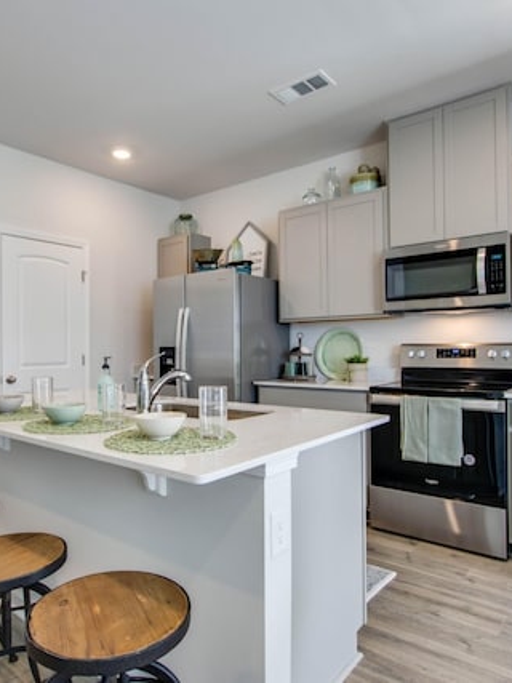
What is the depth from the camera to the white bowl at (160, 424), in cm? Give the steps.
Opposite edges: (134, 420), (187, 417)
Actual size across the line of sight ≈ 15.0 cm
Apparent size = √((187 - 134)² + (420 - 417)²) = 53 px
Focal length ≈ 470 px
Depth = focal length · actual size / apparent size = 470 · 15.0 / 53 = 133.0 cm
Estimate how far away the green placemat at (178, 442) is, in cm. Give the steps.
Opposite edges: (103, 443), (235, 439)
Actual size across the line of sight ≈ 36.7 cm
Apparent size = √((235 - 103)² + (443 - 439)²) = 132 px
Depth = focal length · actual size / apparent size = 470 · 36.7 / 132 = 130.7 cm
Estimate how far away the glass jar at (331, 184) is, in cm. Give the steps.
Opposite edges: (332, 166), (332, 198)
Actual size across the line of sight ≈ 25.9 cm
Apparent size = 198 - 166 = 32 px
Depth = focal length · actual size / apparent size = 470 · 25.9 / 32 = 380.4 cm
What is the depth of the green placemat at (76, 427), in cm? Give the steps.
Opposite edges: (22, 427), (128, 422)
Actual size across the line of sight ≈ 36.5 cm
Apparent size = √((128 - 22)² + (427 - 422)²) = 106 px
Depth = focal length · actual size / apparent size = 470 · 36.5 / 106 = 161.8 cm
